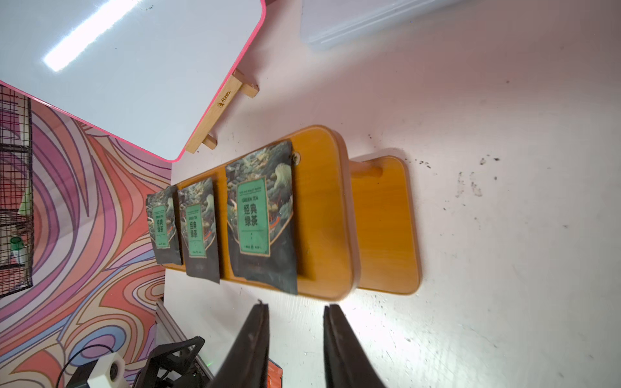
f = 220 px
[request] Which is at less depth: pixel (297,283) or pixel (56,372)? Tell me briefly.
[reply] Pixel (297,283), I think.
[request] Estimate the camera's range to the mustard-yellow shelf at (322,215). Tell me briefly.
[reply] Looks like 126 millimetres.
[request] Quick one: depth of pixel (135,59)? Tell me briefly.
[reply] Maybe 330 millimetres.
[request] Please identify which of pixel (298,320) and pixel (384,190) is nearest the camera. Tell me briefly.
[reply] Going with pixel (384,190).
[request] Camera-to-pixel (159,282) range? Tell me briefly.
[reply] About 709 millimetres from the camera.
